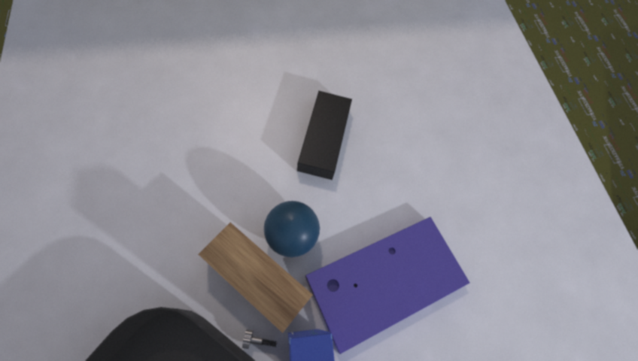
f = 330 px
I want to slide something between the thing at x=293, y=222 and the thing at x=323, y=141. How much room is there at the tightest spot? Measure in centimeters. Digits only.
5.5
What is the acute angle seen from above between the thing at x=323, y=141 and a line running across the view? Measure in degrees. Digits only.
77
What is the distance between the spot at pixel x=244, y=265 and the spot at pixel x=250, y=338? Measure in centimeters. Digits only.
8.1
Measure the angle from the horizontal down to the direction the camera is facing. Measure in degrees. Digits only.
67
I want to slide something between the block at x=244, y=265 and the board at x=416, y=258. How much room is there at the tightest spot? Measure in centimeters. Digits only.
0.5
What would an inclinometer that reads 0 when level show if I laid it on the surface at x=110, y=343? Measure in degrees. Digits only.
90
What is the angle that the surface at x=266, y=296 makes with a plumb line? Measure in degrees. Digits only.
90
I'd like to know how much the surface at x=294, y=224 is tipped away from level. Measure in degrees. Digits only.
7
